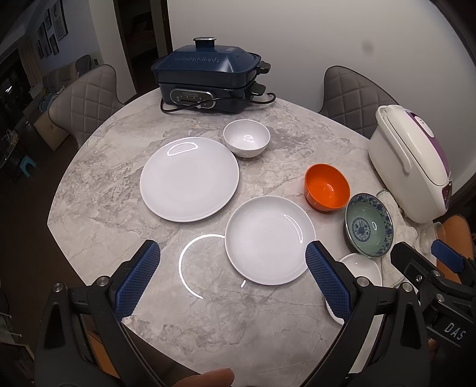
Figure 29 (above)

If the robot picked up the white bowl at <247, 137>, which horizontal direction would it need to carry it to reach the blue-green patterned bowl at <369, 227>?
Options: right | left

right

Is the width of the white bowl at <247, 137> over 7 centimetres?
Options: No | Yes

Yes

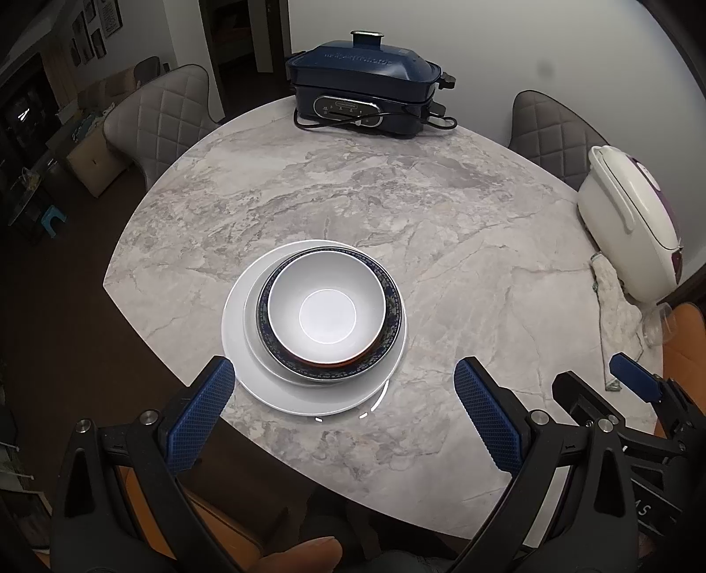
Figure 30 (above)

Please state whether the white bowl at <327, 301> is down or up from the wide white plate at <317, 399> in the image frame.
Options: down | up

up

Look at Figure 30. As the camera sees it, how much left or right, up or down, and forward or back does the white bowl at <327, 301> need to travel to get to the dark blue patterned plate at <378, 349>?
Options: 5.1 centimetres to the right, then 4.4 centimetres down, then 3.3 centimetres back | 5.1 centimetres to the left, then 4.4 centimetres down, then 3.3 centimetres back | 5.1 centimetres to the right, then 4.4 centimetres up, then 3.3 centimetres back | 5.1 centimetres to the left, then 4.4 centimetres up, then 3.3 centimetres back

5.1 centimetres to the right, then 4.4 centimetres down, then 3.3 centimetres back

